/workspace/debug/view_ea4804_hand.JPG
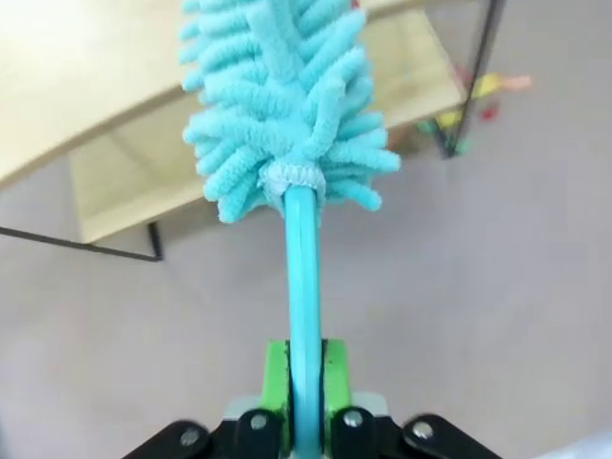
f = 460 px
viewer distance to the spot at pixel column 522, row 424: 476 mm.
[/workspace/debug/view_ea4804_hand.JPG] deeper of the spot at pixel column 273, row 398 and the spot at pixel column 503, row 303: The spot at pixel column 503, row 303.
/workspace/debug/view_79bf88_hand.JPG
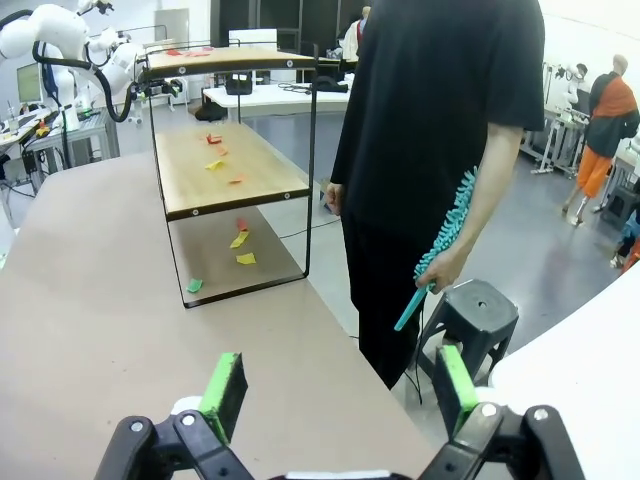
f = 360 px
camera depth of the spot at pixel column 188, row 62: 350 mm.
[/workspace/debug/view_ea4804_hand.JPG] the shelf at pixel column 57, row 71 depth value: 255 mm.
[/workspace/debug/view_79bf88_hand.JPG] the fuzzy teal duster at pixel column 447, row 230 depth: 706 mm.
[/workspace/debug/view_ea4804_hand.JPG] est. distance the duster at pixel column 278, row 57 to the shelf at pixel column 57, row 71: 195 mm.
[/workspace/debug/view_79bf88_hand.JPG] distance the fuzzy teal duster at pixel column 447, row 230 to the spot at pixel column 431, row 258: 78 mm.
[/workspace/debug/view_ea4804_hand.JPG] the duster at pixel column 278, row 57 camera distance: 143 mm.
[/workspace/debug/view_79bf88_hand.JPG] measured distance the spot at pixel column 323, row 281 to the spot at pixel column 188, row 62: 1598 mm.
